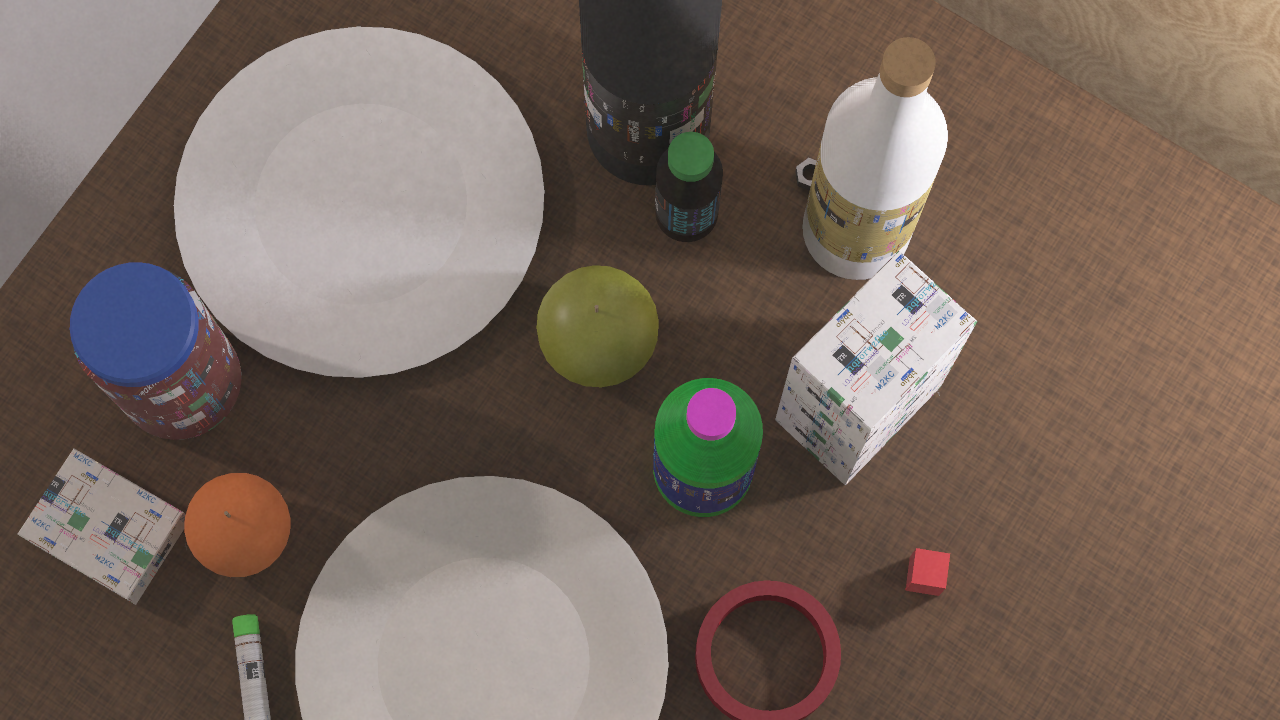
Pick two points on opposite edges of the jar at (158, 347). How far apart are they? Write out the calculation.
Actual size ≈ 8.2 cm
Edges: (108, 395), (204, 305)
Apparent size = sqrt((204 - 108)^2 + (395 - 305)^2) = 132 px
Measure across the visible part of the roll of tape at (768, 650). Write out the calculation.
Actual size ≈ 9.5 cm
Edges: (696, 650), (840, 650)
Apparent size = 840 - 696 = 144 px
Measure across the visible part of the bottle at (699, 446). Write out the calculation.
Actual size ≈ 6.5 cm
Edges: (654, 439), (757, 456)
Apparent size = sqrt((757 - 654)^2 + (456 - 439)^2) = 104 px
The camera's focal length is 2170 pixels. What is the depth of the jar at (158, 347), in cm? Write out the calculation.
Depth = focal length * actual size / apparent size = 2170 * 8.2 / 132 = 134.8 cm
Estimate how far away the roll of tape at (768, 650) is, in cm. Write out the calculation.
Depth = focal length * actual size / apparent size = 2170 * 9.5 / 144 = 143.2 cm
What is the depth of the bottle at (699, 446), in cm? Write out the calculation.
Depth = focal length * actual size / apparent size = 2170 * 6.5 / 104 = 135.6 cm
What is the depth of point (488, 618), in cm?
144.7
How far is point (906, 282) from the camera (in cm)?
133.7
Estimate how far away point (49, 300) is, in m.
1.507
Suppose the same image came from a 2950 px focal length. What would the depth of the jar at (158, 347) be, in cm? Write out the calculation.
Depth = focal length * actual size / apparent size = 2950 * 8.2 / 132 = 183.3 cm
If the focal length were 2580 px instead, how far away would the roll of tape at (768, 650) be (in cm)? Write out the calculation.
Depth = focal length * actual size / apparent size = 2580 * 9.5 / 144 = 170.2 cm
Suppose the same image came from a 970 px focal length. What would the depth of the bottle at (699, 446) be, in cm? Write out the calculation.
Depth = focal length * actual size / apparent size = 970 * 6.5 / 104 = 60.6 cm
